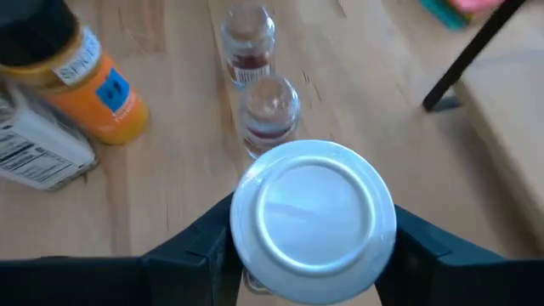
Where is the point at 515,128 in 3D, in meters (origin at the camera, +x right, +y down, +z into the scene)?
(0.159, -0.017, 0.181)

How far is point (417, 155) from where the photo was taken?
221 millimetres

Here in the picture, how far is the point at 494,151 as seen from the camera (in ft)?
0.596

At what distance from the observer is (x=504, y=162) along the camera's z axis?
6.92 inches

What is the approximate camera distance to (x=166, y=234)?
0.195 metres

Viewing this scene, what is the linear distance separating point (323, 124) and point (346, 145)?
0.026m

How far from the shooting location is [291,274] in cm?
6.9

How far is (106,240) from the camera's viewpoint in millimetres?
192

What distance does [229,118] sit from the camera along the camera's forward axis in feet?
0.767

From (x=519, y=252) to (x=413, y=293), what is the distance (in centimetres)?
18.9

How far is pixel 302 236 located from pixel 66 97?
0.552ft

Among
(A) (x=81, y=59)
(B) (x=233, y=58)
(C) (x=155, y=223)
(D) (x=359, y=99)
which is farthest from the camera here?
(D) (x=359, y=99)

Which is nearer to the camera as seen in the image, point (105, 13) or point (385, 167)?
point (385, 167)

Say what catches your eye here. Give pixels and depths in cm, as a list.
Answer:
- white-lidded cylindrical jar [314,223]: 7.2 cm

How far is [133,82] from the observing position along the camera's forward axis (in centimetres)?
24.8

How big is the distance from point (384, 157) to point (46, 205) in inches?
10.26

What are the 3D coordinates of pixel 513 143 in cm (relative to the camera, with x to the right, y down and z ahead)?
(15.4, -0.7, 17.7)

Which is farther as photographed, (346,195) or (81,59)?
(81,59)
